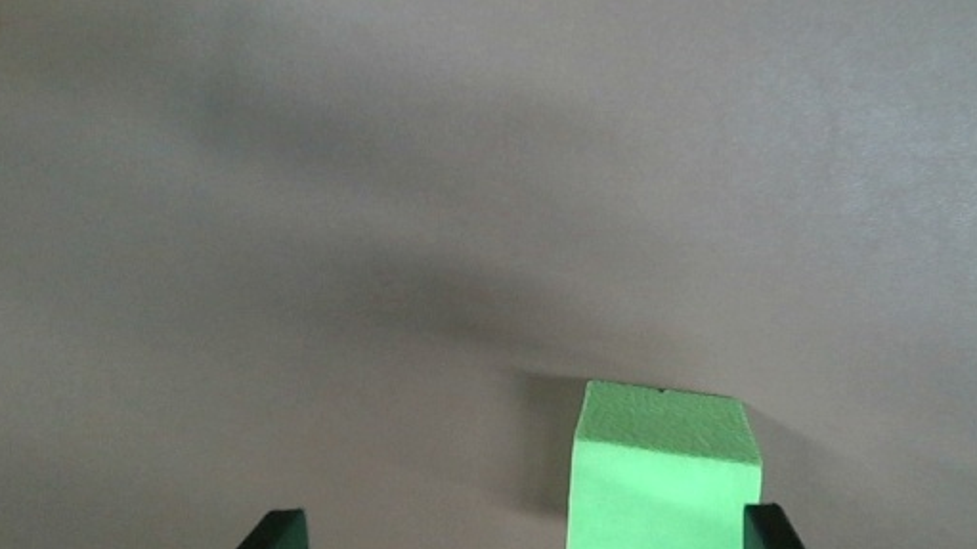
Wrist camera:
- finger alignment to the green block (cm; count right and down as positive): (+3.9, +3.9)
- TCP advance needed to reach the green block (cm): 6.7
